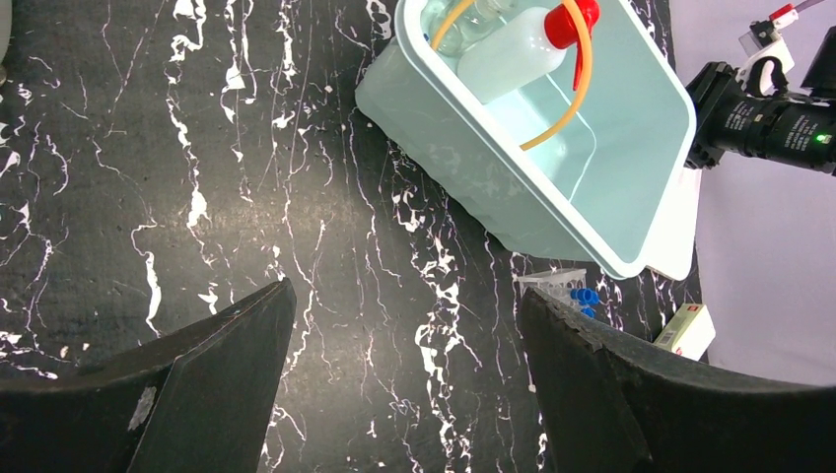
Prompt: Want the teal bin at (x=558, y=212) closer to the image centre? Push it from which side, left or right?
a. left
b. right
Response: b. right

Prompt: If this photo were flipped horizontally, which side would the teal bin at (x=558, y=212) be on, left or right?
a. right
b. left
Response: b. left

